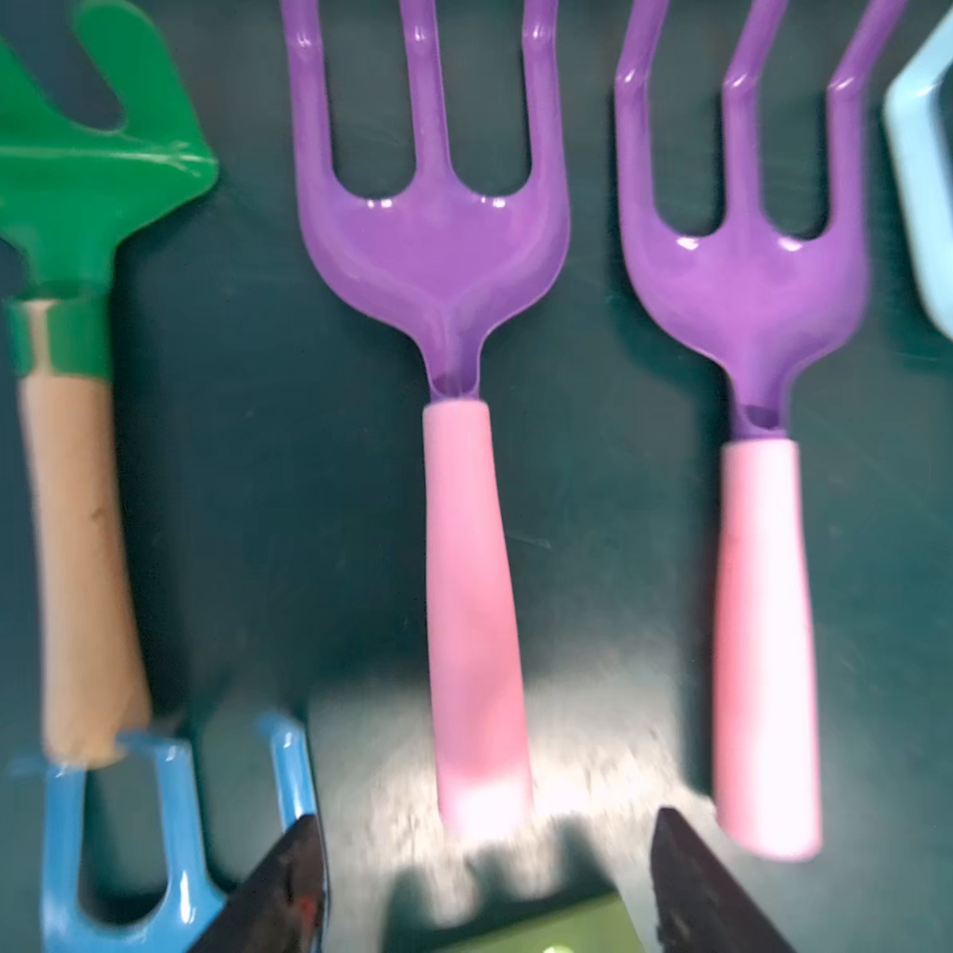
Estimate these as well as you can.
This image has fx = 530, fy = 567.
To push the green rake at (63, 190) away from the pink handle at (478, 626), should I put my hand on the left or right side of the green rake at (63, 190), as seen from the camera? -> Right.
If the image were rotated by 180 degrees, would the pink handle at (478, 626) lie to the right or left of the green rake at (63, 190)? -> Left.
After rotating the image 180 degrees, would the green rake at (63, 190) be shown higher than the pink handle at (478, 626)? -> No.
